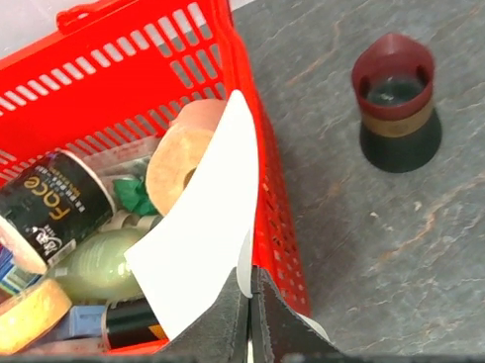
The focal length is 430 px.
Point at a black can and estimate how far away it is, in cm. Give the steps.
Position in the image: (51, 206)
Opposite edges: (2, 244), (93, 173)
Size in pixels = √((93 - 2)² + (244 - 173)²) = 115 px
Real size ≈ 11.7 cm
Distance from the camera = focal length × real size / size in pixels = 430 × 11.7 / 115 = 43.7 cm
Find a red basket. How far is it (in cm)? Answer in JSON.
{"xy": [142, 52], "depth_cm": 42.1}
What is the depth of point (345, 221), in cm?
49.0
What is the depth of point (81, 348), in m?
0.46
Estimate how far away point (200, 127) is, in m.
0.38
